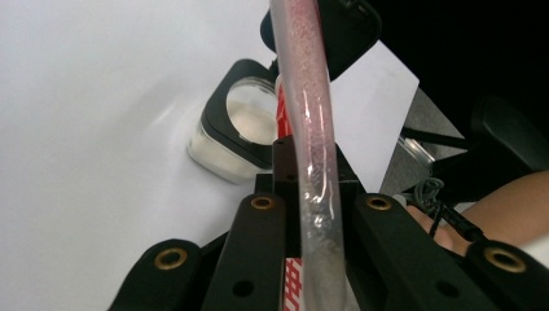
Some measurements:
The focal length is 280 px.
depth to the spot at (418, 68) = 115.2 cm
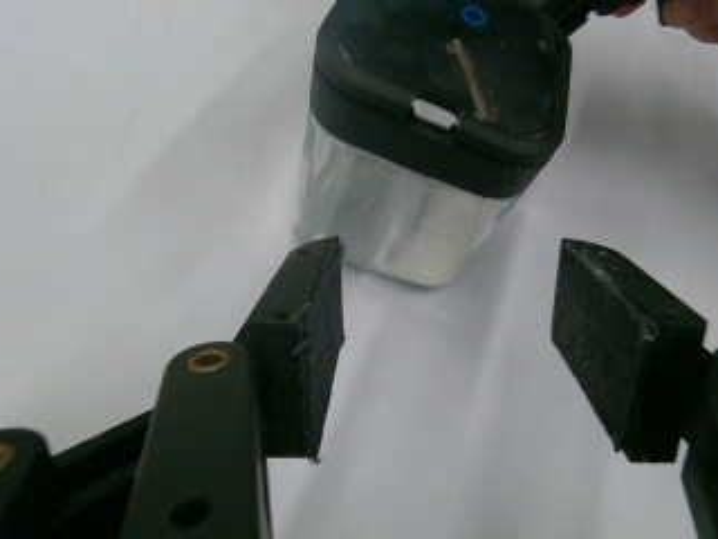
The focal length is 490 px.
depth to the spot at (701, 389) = 6.9 cm
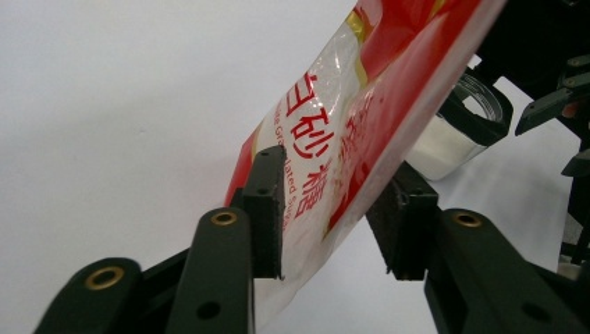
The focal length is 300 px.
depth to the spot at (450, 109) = 24.2 cm
